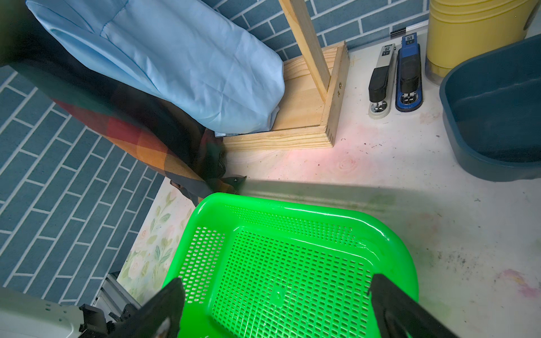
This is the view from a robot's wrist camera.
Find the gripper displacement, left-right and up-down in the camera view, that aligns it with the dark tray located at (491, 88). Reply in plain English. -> Lining up the fingers on the dark tray means moving them 0.327 m to the right and 0.070 m up.
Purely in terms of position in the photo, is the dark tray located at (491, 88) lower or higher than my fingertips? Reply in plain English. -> The dark tray located at (491, 88) is higher in the photo.
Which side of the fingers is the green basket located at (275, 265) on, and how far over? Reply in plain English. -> Measured left/right from the fingertips, the green basket sits 0.002 m to the right.
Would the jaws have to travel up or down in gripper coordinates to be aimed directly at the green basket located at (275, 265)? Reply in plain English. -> In the tool frame, pointing straight at the green basket located at (275, 265) requires the gripper to move down.
